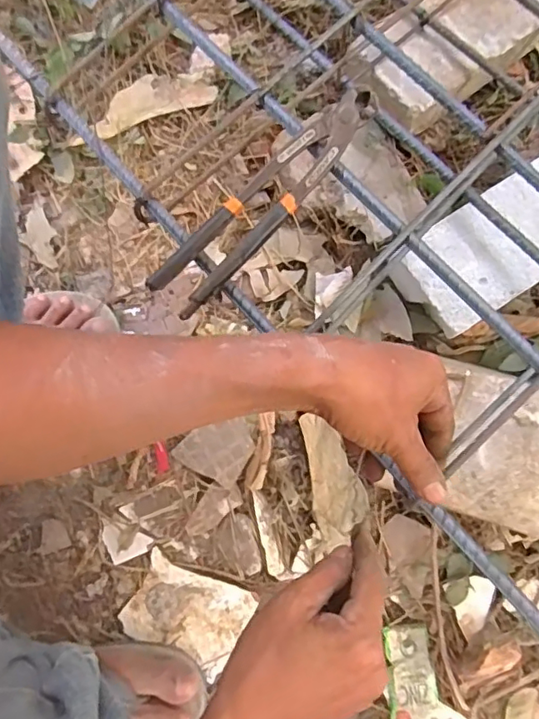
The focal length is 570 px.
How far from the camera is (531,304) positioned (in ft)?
1.913

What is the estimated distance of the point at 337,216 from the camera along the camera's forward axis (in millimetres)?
571

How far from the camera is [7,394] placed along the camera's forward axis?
26.8cm

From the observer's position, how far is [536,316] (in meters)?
0.574

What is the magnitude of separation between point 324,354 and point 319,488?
274 mm

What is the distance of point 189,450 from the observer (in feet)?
1.882

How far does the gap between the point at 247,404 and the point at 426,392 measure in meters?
0.116

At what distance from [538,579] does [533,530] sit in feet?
0.231

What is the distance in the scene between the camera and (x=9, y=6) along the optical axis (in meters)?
0.630

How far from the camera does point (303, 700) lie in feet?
1.122

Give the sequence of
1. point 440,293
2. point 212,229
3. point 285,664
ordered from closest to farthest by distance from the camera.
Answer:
1. point 285,664
2. point 212,229
3. point 440,293

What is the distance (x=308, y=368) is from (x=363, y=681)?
0.192m

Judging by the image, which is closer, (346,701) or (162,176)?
(346,701)

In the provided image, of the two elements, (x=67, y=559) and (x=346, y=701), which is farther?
(x=67, y=559)

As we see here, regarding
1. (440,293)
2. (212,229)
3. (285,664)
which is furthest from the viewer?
(440,293)

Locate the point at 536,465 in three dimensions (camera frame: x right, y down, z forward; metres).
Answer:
(0.242, 0.096, 0.518)

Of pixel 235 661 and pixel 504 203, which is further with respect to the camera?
pixel 504 203

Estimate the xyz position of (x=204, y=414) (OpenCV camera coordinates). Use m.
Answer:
(-0.036, 0.030, 0.315)

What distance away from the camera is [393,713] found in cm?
51.5

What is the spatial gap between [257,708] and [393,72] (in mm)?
544

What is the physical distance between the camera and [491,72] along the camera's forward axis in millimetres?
564

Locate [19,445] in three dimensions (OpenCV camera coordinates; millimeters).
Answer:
(-122, 42, 280)

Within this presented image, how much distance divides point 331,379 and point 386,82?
15.07 inches
